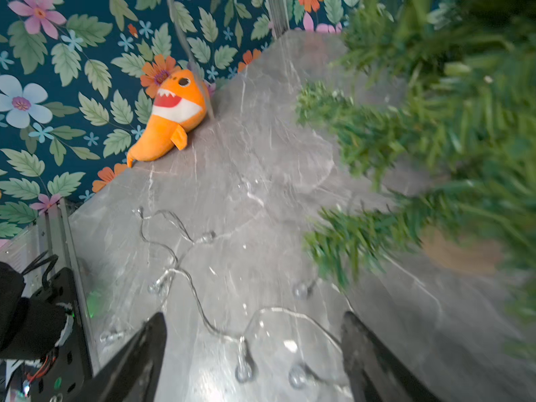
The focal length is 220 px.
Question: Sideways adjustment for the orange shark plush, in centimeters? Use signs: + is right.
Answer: -13.5

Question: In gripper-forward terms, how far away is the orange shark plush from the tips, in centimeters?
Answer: 39.8

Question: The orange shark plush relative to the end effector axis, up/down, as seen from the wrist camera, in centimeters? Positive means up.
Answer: 3.2

